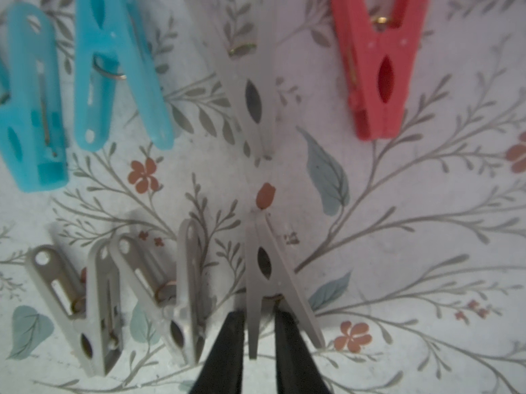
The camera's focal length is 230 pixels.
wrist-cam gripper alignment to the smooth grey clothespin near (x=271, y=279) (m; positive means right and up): (0.004, 0.027)
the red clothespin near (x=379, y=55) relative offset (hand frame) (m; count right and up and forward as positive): (0.034, 0.093, 0.013)
